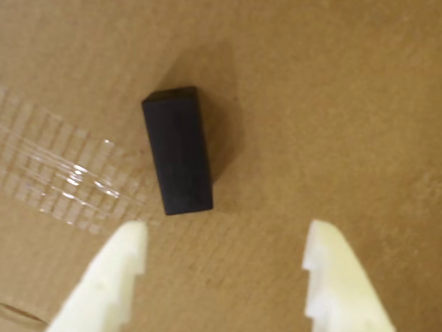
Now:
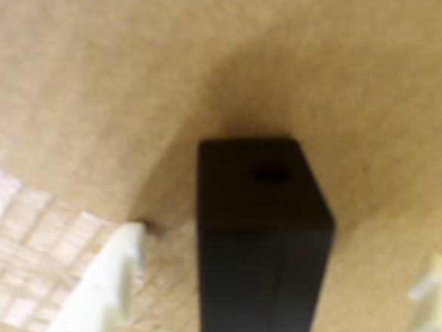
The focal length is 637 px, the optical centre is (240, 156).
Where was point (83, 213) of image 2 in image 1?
[104, 141]
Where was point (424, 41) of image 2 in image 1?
[251, 35]
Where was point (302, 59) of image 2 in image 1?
[196, 49]
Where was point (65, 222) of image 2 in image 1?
[95, 146]
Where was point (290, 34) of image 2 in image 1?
[188, 38]
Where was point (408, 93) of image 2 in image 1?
[250, 60]
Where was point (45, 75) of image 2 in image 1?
[82, 69]
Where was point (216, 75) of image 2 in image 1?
[158, 61]
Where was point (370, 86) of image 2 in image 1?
[231, 59]
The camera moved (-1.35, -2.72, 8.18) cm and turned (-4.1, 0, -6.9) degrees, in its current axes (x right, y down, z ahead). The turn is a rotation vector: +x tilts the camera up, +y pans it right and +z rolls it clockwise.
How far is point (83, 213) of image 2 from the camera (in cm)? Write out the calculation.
In image 1: (104, 141)
Lens distortion: small
With the camera's turn undone = (104, 141) rotated by (4.1, 0, 6.9) degrees = (109, 79)
Parallax in y = 79 - 213 = -134 px
Pixels from centre = 79 - 156 = -77 px
Depth = (focal length * move down - pixels from centre * move ahead) / parallax = (637 * (-2.72) - (-77) * 8.18) / (-134) = (-1732.64 - (-629.86)) / (-134) = -1102.78 / (-134) = 8.2 cm
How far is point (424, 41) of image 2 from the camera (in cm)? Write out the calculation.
In image 1: (251, 35)
Lens distortion: small
With the camera's turn undone = (251, 35) rotated by (4.1, 0, 6.9) degrees = (269, -11)
Parallax in x = 269 - 424 = -155 px
Pixels from centre = 269 - 240 = 29 px
Depth = (focal length * move right - pixels from centre * move ahead) / parallax = (637 * (-1.35) - 29 * 8.18) / (-155) = (-859.95 - 237.22) / (-155) = -1097.17 / (-155) = 7.1 cm
